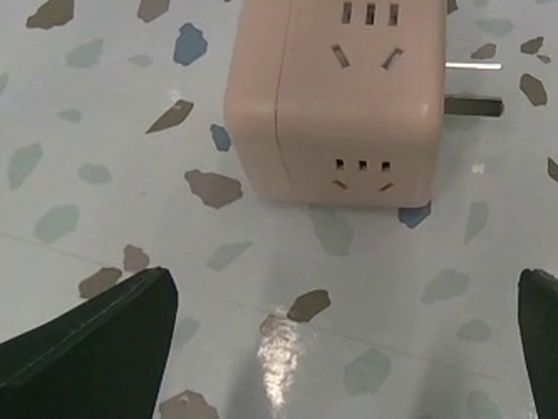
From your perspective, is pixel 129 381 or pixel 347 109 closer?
pixel 129 381

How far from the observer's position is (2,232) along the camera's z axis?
229 mm

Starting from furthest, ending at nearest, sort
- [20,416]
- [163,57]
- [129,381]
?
[163,57], [129,381], [20,416]

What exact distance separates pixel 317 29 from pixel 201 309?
0.093 metres

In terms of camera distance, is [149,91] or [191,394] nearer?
[191,394]

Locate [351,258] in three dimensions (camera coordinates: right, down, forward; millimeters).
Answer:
(23, 16, 207)

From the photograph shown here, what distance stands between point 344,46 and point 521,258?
88mm

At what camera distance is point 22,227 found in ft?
0.750

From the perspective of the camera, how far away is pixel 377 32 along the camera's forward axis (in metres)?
0.170

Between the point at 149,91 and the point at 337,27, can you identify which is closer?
the point at 337,27

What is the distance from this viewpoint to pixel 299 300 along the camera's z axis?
20.5cm

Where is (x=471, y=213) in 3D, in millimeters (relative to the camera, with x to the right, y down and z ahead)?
(63, 1, 207)

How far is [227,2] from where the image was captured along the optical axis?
25.2 cm

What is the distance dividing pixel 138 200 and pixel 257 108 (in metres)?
0.073

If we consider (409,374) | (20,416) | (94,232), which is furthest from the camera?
(94,232)

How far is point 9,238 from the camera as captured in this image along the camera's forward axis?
22.8cm

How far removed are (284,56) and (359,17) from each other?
0.023 metres

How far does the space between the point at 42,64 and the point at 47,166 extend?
0.140 feet

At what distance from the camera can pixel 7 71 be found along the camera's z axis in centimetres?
25.3

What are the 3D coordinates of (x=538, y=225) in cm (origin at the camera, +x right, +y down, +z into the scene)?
(8.4, 0.5, 20.2)

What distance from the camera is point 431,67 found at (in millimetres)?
164

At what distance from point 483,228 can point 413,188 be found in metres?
0.033

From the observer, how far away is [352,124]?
165mm
